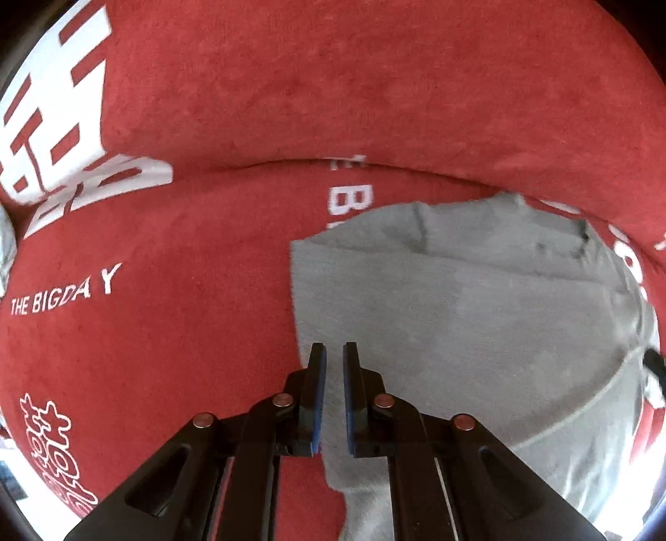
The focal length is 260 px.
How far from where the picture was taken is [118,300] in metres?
0.16

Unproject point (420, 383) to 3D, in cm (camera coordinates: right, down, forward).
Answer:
(4.8, 5.6, 13.2)

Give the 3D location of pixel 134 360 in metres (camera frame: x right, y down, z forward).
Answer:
(-0.162, 0.062, 0.154)

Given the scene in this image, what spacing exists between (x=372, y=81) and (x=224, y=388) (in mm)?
214

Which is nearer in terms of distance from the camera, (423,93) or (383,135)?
(423,93)

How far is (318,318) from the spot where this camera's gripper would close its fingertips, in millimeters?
23

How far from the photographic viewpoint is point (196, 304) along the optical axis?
0.562ft

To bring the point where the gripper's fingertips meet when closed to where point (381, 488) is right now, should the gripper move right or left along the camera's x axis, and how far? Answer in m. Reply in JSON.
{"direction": "right", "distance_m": 0.026}

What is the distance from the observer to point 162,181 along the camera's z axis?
0.682 feet

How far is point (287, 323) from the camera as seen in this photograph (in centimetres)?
17.0

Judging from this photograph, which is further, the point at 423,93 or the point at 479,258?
the point at 479,258

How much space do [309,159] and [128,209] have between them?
0.19 metres

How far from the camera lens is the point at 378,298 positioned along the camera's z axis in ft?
0.49

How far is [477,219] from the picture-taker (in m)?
0.17

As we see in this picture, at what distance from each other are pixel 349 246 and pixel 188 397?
0.516 feet

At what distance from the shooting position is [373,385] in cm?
9.1

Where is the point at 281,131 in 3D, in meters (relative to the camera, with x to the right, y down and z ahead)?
(-0.038, -0.108, 0.155)

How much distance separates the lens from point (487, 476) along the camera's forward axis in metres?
0.04

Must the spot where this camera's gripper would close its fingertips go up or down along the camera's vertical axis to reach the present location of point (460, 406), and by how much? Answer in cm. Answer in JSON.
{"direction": "down", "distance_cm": 3.9}

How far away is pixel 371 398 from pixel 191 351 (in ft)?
0.46

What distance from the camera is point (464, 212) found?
0.17 meters

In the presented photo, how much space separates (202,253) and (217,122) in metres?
0.10

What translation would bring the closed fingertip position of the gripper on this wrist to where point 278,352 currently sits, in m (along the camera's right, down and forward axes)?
(-0.037, 0.011, 0.033)

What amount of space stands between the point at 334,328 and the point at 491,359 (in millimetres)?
106
